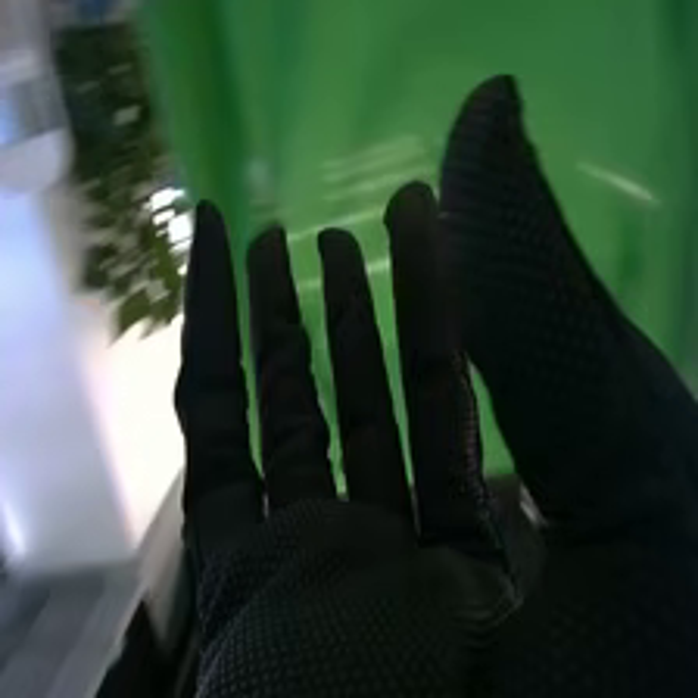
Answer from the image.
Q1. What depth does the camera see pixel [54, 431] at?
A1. 2.41m

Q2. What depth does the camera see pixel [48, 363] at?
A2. 2.31m

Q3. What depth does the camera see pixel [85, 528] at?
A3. 2.58m

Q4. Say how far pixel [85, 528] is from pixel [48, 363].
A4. 0.75m

